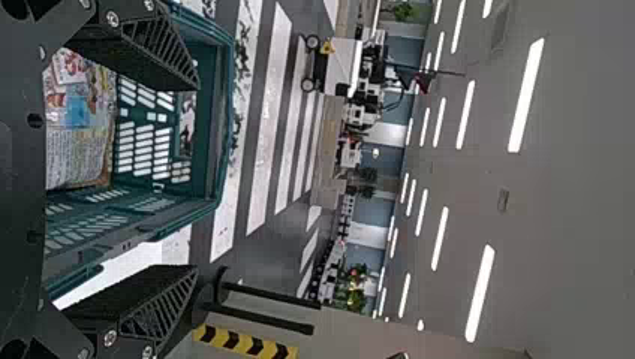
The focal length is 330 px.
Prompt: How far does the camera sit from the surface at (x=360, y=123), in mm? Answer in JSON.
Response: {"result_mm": 9354}

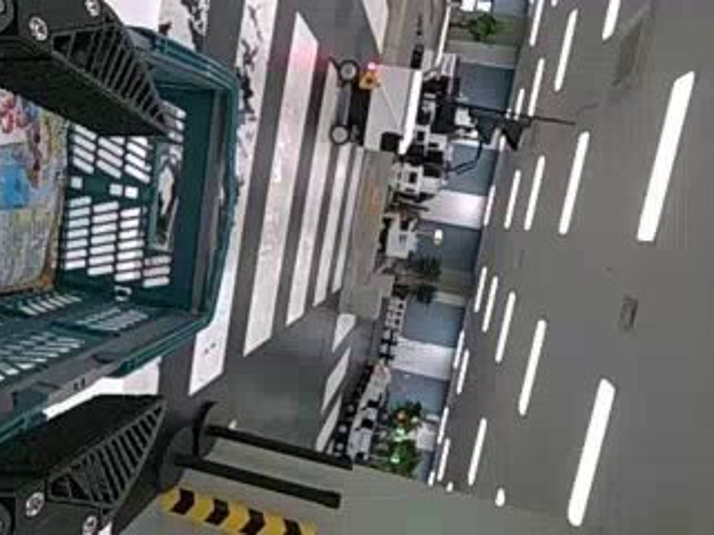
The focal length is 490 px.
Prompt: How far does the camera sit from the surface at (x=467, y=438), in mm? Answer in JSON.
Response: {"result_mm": 9789}

